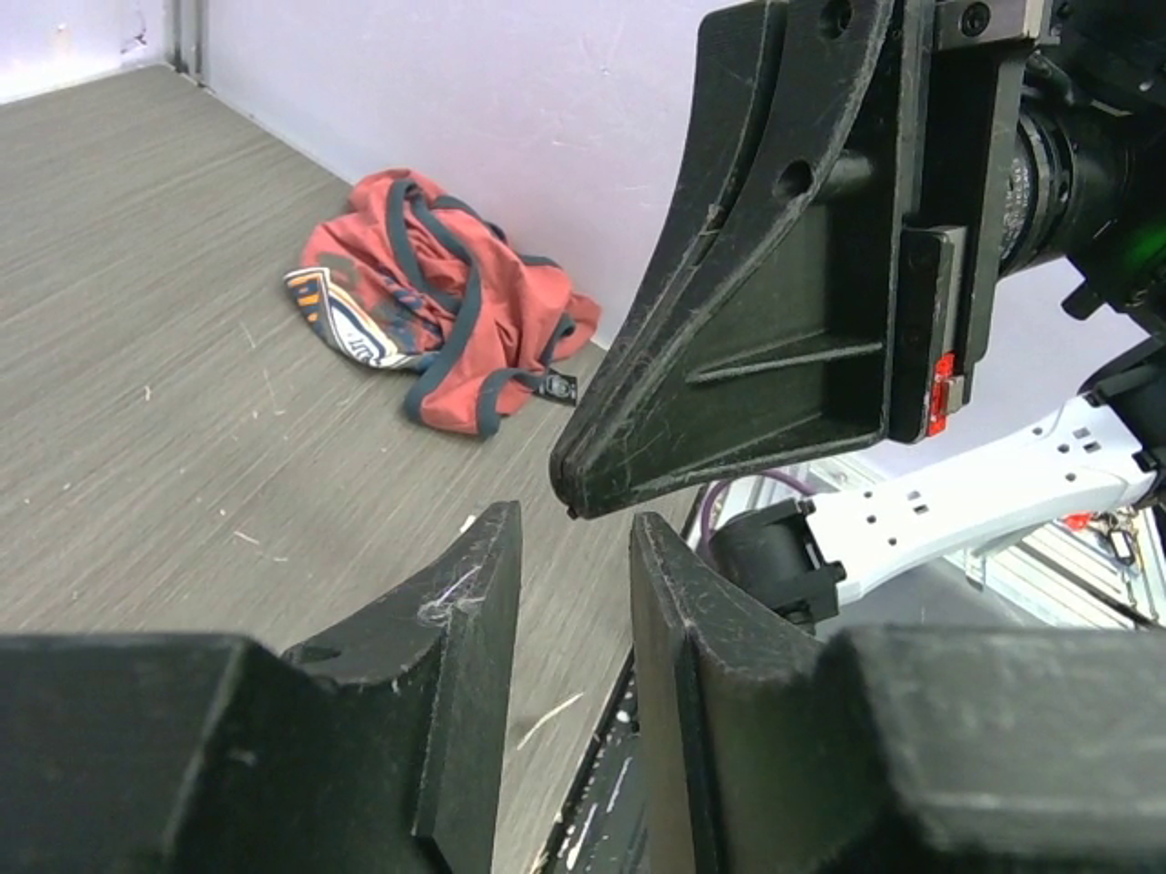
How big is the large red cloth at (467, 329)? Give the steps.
Real span ~ 24.9 cm
Edges: (315, 228), (552, 385)
Span in the image = sqrt((552 - 315)**2 + (385 - 228)**2) = 284 px
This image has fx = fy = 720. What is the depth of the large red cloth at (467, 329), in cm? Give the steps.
Distance = focal length * real span / span in the image = 720 * 24.9 / 284 = 63.1 cm
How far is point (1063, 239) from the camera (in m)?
0.200
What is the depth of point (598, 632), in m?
0.529
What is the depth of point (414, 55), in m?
0.691
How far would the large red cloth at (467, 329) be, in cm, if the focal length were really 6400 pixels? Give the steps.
Distance = focal length * real span / span in the image = 6400 * 24.9 / 284 = 561.1 cm
